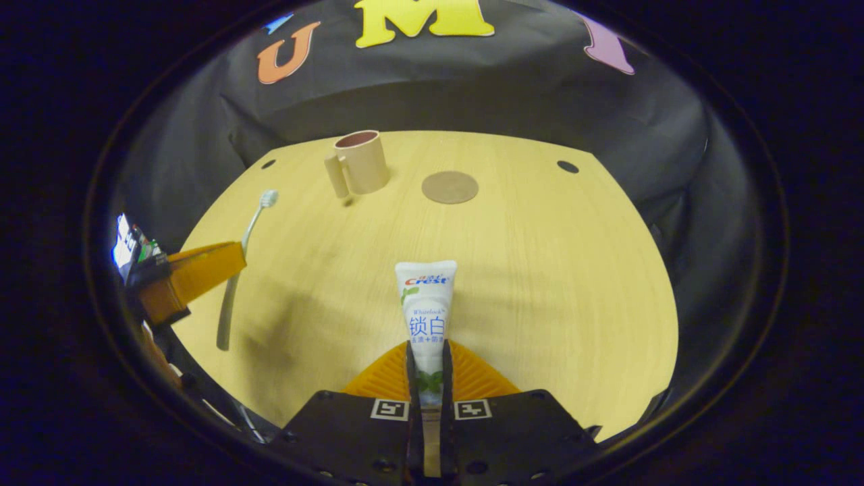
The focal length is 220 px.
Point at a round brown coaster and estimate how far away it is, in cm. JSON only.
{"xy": [451, 187], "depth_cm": 34.1}
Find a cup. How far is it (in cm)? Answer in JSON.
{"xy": [358, 173], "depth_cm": 31.1}
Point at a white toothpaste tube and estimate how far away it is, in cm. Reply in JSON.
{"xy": [424, 279], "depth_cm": 16.5}
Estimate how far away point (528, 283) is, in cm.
22.7
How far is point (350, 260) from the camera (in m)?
0.260
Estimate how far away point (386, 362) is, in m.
0.110
